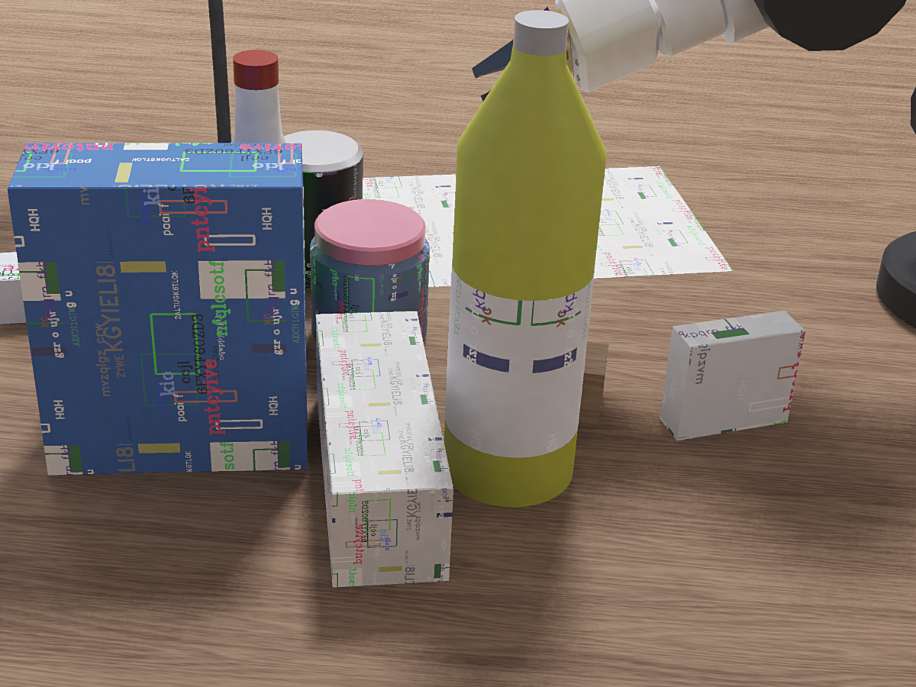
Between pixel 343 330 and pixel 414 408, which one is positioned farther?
pixel 343 330

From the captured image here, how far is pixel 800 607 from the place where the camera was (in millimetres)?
836

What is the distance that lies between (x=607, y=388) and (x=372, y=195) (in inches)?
14.12

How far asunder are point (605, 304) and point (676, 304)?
5.8 centimetres

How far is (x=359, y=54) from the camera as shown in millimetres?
1589

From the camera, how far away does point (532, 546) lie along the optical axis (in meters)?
0.874

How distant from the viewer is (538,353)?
84.4 cm

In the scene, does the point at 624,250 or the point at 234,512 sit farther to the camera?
the point at 624,250

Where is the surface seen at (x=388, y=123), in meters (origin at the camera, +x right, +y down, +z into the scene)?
(-0.071, -0.225, 1.426)

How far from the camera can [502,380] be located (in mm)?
855

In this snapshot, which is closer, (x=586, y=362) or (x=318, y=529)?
(x=318, y=529)

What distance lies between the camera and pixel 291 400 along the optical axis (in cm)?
89.9

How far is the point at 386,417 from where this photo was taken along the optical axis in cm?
86.1

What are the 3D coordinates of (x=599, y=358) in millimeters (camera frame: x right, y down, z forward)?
(100, 10, 984)

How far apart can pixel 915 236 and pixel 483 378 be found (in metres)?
0.505

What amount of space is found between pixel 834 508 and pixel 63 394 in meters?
0.503

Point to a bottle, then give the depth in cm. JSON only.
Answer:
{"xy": [522, 275], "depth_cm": 81.4}

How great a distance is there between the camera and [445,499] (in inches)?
31.82
